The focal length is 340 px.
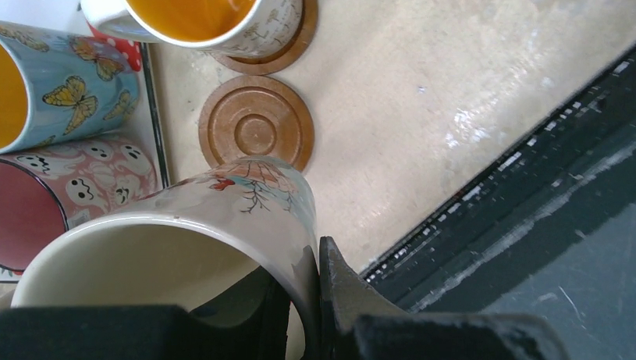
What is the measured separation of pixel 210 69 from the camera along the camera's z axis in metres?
0.314

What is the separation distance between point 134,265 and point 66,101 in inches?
6.68

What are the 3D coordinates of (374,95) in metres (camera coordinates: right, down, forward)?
(0.052, -0.077, 0.306)

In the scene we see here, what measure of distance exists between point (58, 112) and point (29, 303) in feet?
0.613

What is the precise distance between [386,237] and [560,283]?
18.4 centimetres

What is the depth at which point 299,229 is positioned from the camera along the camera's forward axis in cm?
13.2

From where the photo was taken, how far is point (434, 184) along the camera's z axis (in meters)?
0.325

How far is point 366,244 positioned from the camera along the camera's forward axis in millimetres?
350

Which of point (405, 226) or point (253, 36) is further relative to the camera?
point (405, 226)

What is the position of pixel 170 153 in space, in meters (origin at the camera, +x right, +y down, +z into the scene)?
(-0.149, -0.027, 0.342)

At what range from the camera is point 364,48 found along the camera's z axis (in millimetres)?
295

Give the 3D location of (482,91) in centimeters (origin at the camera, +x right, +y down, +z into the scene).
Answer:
(14.7, -7.8, 29.5)

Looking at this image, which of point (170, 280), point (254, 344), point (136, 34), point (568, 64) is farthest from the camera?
point (568, 64)

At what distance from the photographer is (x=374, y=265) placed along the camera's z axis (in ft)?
1.154

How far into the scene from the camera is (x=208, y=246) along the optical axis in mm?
169

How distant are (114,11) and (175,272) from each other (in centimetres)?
15.6

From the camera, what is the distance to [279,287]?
3.76 inches

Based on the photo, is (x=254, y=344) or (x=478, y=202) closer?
(x=254, y=344)

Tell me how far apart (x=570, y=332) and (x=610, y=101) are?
23.9 cm

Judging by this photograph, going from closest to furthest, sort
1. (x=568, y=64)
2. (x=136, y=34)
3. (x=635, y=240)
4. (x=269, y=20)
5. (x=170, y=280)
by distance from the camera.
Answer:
(x=170, y=280), (x=269, y=20), (x=136, y=34), (x=568, y=64), (x=635, y=240)

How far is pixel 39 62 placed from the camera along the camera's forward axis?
0.719ft

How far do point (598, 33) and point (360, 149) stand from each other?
21.9 centimetres

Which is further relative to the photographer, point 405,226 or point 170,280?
point 405,226
